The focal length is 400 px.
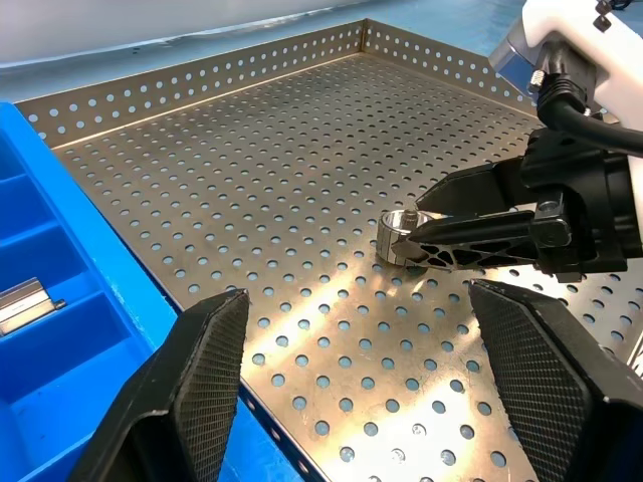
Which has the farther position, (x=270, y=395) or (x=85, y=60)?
(x=85, y=60)

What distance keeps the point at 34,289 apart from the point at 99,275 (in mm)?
39

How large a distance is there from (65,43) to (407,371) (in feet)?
1.760

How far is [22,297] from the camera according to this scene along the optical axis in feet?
0.564

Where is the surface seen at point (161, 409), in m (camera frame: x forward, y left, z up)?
(0.060, 0.025, -0.025)

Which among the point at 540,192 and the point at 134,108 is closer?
the point at 540,192

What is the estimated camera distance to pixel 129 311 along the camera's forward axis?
14.7 centimetres

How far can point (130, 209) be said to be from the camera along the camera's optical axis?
286mm

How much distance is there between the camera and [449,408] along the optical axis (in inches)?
7.59

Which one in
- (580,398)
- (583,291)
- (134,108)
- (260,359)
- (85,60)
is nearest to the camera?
(580,398)

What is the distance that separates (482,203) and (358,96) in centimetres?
25.2

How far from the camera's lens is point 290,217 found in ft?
0.956

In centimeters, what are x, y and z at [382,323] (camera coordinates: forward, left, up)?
(22.7, -3.4, -4.6)

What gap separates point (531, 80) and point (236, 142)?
26.1 centimetres

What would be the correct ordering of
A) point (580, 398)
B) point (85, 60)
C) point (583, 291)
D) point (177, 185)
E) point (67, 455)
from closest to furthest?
point (580, 398)
point (67, 455)
point (583, 291)
point (177, 185)
point (85, 60)

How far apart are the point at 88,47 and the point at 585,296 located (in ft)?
1.913

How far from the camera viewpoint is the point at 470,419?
0.190m

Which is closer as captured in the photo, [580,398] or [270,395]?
[580,398]

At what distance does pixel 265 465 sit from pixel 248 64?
417 mm

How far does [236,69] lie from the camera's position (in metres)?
0.427

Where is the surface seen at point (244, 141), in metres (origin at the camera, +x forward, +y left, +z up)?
(0.358, 0.070, 0.092)

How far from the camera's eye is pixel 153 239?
0.869 ft

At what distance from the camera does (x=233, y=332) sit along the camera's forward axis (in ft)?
0.308
